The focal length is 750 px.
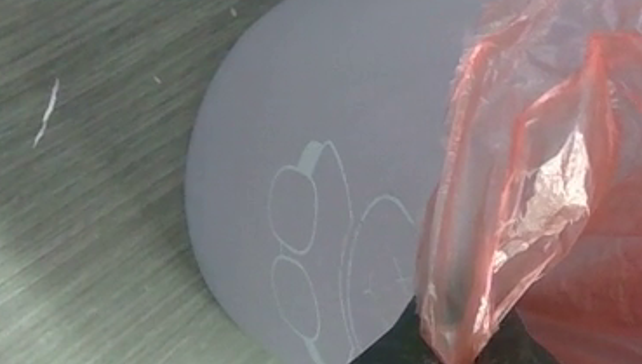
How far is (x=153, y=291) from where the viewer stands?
1.088 ft

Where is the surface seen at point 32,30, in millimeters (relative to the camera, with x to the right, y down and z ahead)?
(-100, -54, 293)

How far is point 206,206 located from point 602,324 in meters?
0.207

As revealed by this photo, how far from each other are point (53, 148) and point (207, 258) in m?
0.072

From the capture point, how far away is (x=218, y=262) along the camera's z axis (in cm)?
31.6

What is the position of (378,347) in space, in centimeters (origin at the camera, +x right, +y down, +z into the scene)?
(0.8, 2.2, 10.0)

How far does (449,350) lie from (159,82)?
245 millimetres

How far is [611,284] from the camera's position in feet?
0.418

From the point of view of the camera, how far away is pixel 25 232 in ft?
0.993

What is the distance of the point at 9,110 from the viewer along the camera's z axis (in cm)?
29.4

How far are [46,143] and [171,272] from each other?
2.85 inches

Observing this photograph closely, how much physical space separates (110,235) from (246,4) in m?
0.110

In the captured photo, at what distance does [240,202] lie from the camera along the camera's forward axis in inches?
11.17

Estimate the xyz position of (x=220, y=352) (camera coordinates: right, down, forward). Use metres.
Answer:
(-0.043, 0.077, 0.352)

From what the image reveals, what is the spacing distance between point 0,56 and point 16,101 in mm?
16

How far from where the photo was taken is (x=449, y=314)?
10.8 cm

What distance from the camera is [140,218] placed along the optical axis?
12.75 inches

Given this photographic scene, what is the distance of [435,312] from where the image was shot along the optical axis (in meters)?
0.109
